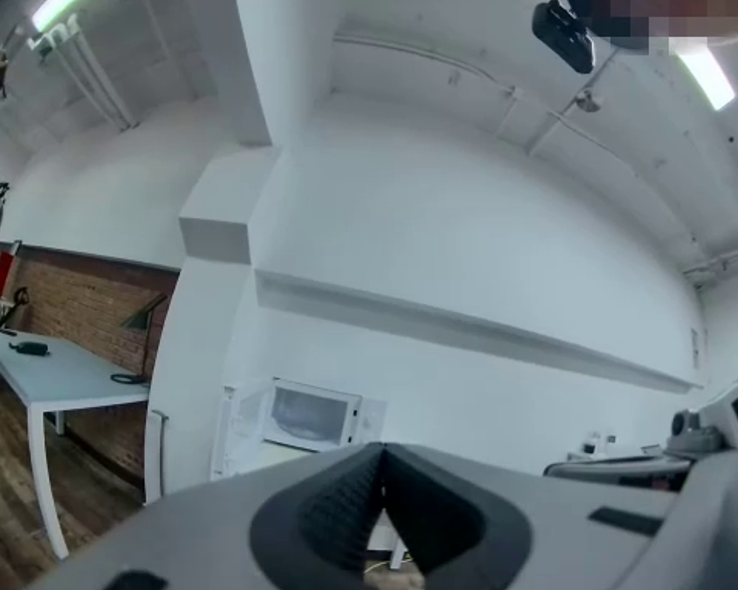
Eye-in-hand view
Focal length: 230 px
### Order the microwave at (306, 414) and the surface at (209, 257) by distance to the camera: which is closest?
The microwave at (306, 414).

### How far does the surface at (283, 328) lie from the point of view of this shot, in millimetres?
Approximately 1185 millimetres.

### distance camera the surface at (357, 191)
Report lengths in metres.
Approximately 1.288 metres.

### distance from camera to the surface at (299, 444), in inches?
Approximately 28.5 inches.

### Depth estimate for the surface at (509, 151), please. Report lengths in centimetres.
Approximately 157.0 centimetres.

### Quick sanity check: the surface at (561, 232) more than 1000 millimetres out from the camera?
Yes.

